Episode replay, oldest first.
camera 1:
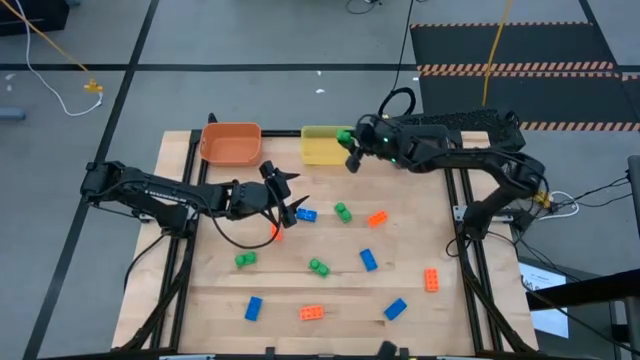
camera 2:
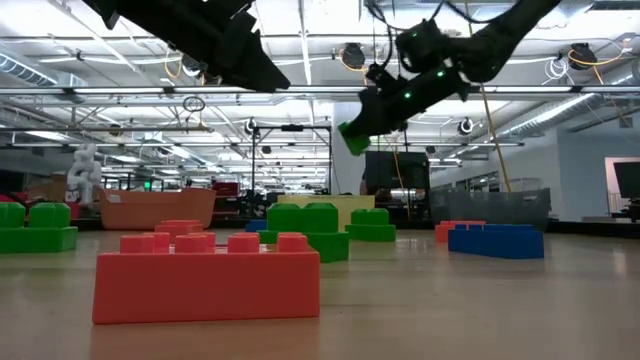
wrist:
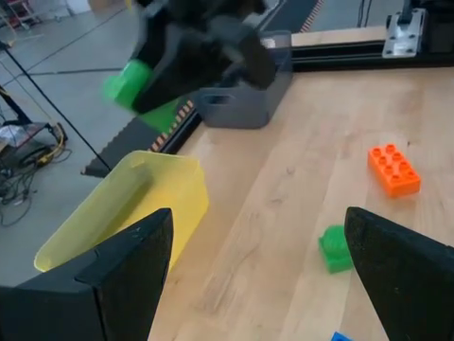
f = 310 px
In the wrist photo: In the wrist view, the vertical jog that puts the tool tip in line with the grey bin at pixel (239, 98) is 0.3 cm up.
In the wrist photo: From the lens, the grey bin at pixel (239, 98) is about 46.3 cm away.
